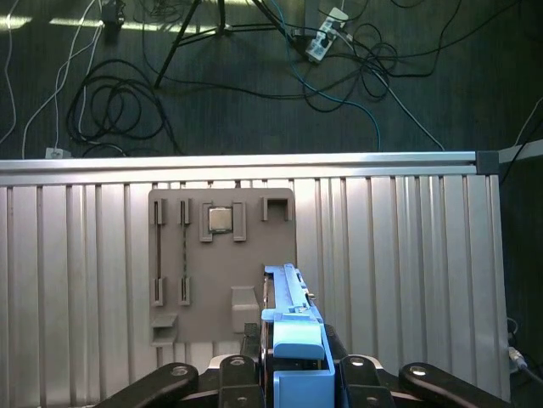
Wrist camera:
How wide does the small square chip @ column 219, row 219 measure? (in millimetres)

32 mm

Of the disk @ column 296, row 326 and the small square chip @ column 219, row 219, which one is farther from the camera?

The small square chip

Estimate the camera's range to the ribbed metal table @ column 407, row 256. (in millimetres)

518 mm

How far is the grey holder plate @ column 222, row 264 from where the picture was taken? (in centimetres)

48.1 cm

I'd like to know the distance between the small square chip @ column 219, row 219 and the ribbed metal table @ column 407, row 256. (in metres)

0.294 m

